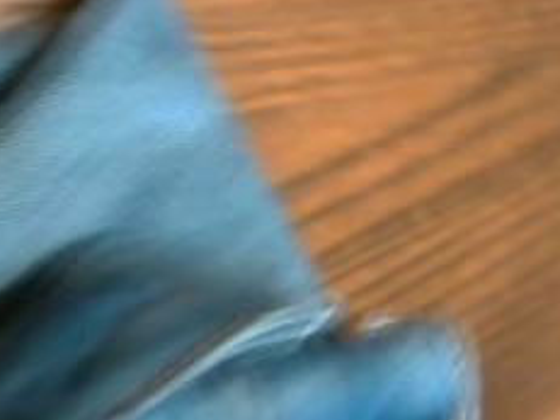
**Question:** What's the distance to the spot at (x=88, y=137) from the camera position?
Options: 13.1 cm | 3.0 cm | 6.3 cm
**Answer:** 13.1 cm

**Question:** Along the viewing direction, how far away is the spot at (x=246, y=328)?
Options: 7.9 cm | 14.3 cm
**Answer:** 14.3 cm

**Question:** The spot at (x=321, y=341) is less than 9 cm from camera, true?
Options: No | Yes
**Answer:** No

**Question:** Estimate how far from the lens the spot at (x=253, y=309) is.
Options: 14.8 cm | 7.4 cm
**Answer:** 14.8 cm

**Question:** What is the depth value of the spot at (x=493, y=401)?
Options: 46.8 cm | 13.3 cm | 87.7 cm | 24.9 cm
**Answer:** 24.9 cm

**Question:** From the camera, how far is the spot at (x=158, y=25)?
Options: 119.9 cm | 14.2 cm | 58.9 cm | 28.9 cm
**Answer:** 14.2 cm

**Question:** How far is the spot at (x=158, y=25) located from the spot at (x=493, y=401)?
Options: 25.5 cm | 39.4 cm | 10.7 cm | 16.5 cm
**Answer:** 16.5 cm

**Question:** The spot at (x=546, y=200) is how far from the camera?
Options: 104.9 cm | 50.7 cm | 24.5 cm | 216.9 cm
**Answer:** 24.5 cm

